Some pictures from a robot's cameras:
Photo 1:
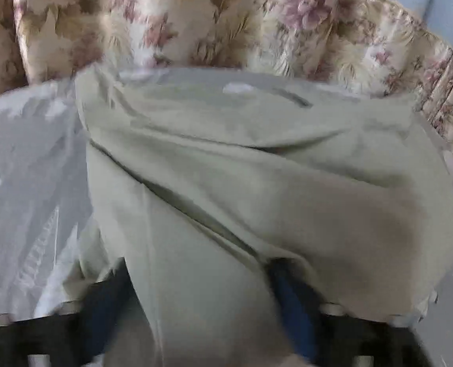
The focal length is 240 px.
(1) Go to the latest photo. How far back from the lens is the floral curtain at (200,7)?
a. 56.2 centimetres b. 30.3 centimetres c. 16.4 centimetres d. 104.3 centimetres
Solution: b. 30.3 centimetres
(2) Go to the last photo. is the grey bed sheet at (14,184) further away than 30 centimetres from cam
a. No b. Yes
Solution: a. No
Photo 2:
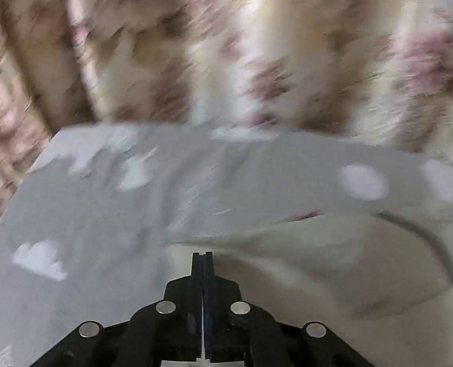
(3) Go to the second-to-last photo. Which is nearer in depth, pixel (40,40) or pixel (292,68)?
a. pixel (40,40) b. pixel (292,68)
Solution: a. pixel (40,40)
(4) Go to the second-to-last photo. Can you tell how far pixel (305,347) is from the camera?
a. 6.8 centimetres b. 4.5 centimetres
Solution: a. 6.8 centimetres
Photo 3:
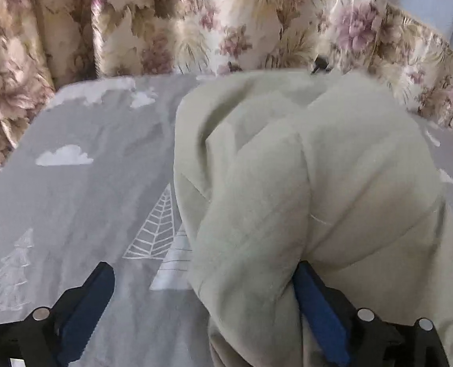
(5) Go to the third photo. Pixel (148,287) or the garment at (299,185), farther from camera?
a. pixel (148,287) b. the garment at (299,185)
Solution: a. pixel (148,287)
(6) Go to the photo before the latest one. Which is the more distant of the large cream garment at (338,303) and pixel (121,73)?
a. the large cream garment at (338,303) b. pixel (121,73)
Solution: b. pixel (121,73)
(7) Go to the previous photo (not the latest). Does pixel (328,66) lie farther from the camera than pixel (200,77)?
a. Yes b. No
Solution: b. No
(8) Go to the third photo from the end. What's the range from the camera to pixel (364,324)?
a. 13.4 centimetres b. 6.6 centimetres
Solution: b. 6.6 centimetres
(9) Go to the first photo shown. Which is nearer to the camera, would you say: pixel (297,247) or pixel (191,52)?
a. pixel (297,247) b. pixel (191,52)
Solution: a. pixel (297,247)
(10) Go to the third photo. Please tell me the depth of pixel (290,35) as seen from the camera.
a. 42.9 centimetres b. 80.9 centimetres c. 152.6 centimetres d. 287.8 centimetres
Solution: a. 42.9 centimetres
